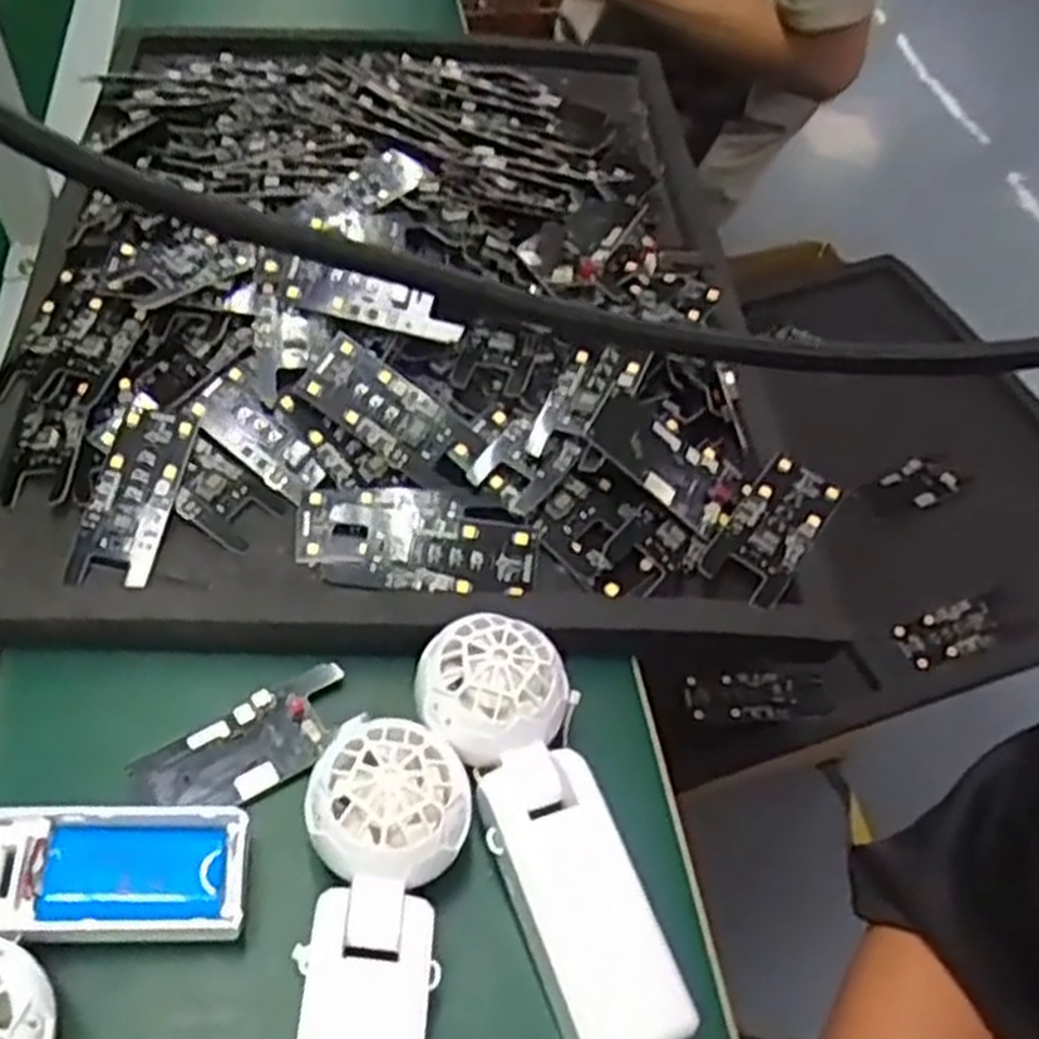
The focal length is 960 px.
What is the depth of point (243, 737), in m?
0.417
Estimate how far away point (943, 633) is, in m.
0.713
